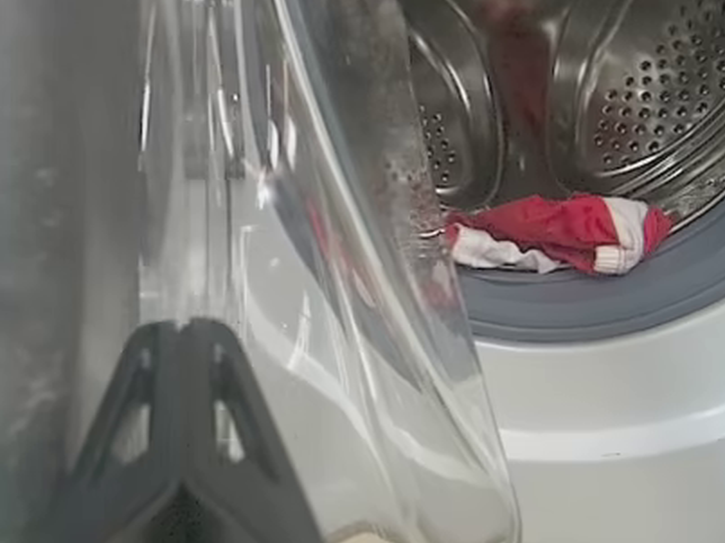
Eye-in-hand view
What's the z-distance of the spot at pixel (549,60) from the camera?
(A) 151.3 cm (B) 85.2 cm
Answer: (B) 85.2 cm
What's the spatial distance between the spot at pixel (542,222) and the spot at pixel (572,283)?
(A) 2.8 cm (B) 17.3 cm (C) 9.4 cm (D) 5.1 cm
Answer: (D) 5.1 cm
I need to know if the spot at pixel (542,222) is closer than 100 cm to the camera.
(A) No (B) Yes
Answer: (B) Yes
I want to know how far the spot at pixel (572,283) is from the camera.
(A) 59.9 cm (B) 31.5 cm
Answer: (A) 59.9 cm
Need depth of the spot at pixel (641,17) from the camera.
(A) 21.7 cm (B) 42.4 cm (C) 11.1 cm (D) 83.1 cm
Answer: (D) 83.1 cm
